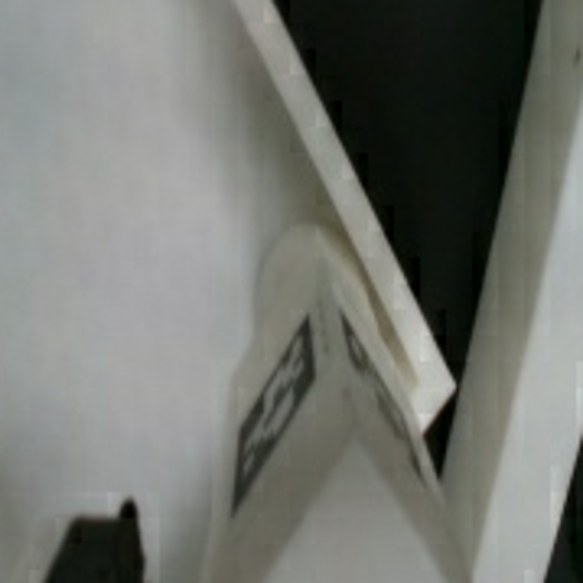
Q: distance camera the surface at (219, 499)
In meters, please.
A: 0.095 meters
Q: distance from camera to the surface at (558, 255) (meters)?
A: 0.126 meters
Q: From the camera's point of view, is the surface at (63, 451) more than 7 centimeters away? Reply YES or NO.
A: YES
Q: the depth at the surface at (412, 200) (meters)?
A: 0.153 meters
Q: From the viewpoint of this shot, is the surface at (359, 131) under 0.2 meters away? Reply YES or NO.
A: YES
